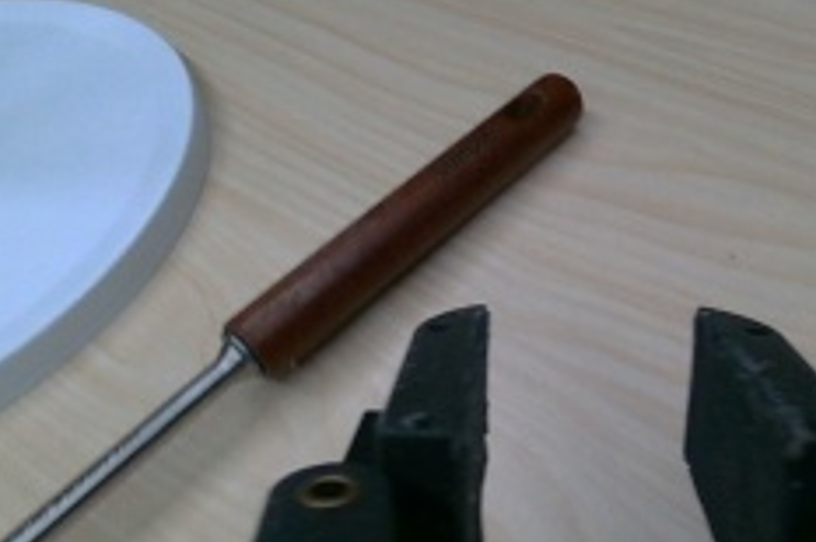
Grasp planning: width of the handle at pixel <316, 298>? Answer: For the handle at pixel <316, 298>, the width is 1.6cm.
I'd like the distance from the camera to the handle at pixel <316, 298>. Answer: The handle at pixel <316, 298> sits 18.5cm from the camera.
